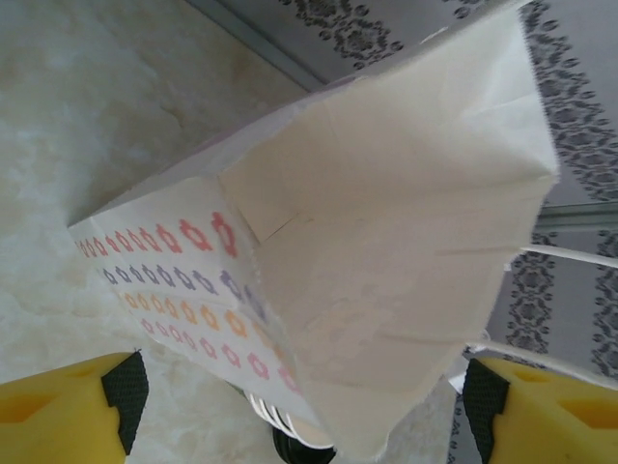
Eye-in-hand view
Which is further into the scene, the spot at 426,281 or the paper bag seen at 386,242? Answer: paper bag seen at 386,242
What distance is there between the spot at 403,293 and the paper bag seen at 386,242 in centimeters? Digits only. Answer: 6.3
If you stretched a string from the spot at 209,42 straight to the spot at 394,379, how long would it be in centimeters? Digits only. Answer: 36.6
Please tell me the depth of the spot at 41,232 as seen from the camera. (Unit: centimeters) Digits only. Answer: 29.2
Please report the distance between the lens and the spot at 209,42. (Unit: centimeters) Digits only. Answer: 38.6
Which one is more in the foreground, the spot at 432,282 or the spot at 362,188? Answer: spot at 432,282
